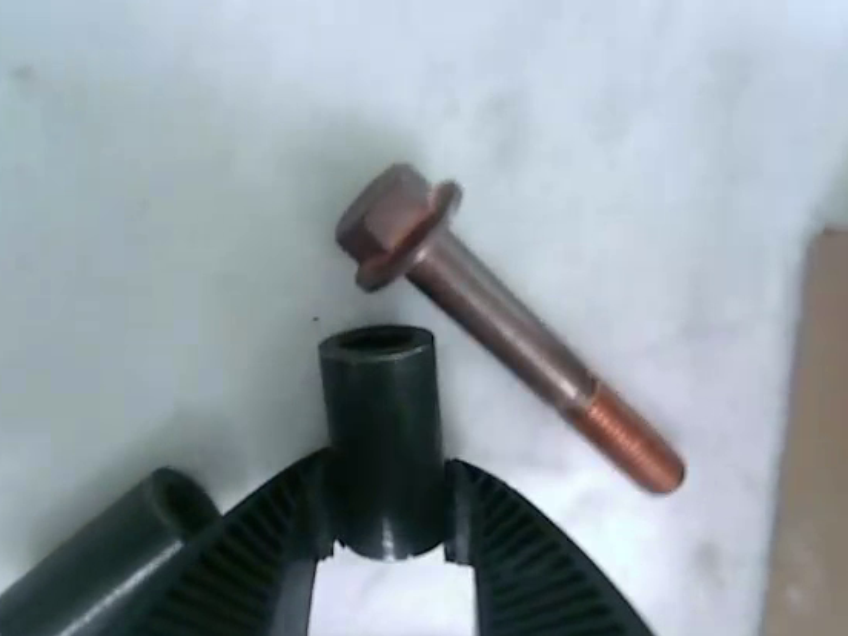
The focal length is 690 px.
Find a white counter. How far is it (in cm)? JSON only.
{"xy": [89, 231], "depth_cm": 10.5}
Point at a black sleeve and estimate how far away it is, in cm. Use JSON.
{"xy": [381, 438], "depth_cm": 10.8}
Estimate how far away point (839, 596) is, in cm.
12.5
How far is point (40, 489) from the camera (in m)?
0.115
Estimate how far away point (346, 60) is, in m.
0.104
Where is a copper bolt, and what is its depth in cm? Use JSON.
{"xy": [510, 346], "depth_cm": 11.5}
